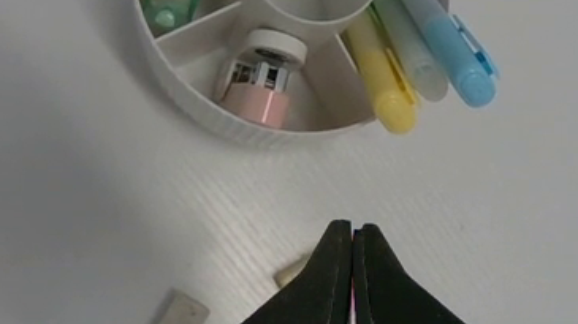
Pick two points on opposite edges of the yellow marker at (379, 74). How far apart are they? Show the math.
Physical size: about 1.8 cm
Opposite edges: (364, 83), (399, 65)
Size in pixels = sqrt((399 - 364)^2 + (83 - 65)^2) = 39 px
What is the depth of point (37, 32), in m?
0.331
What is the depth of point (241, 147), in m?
0.358
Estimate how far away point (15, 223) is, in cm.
31.7
